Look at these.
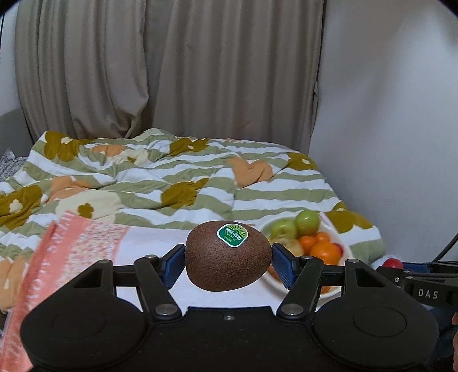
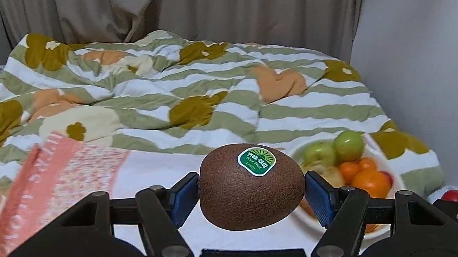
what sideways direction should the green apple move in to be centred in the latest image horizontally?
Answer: Left
